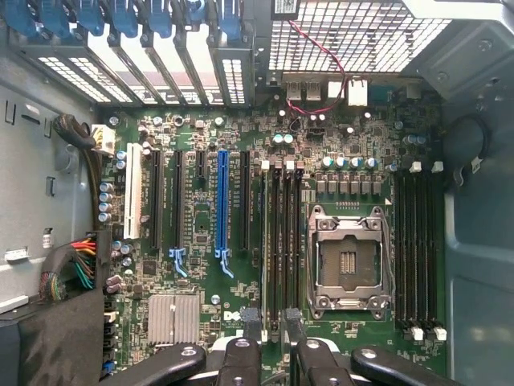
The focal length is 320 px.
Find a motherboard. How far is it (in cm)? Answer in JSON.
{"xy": [265, 208], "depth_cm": 28.4}
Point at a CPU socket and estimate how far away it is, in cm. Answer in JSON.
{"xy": [348, 267], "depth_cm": 29.2}
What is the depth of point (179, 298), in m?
0.283
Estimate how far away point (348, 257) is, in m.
0.292
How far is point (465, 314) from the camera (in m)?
0.266
